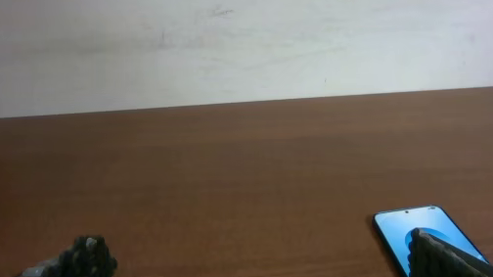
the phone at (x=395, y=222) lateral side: Right.
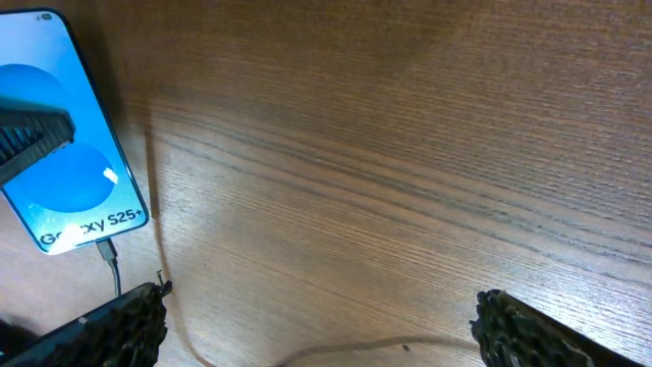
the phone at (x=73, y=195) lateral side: Left.
